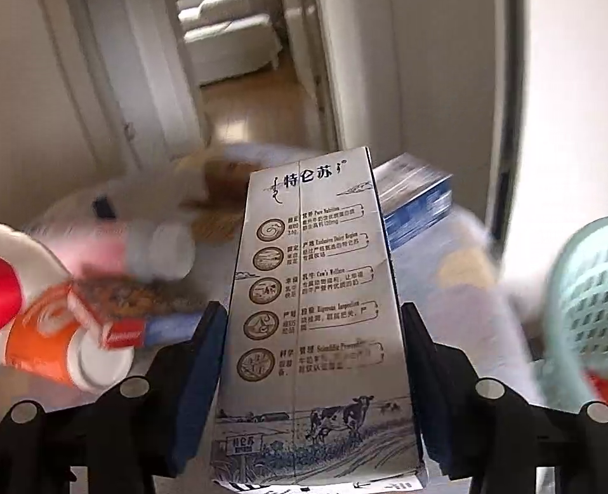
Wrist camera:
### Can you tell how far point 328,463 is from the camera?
0.08m.

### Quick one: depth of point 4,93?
0.69m.

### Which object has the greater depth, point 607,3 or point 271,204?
Point 607,3.

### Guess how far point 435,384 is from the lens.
0.08m.

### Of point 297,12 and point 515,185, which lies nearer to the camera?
Point 515,185.

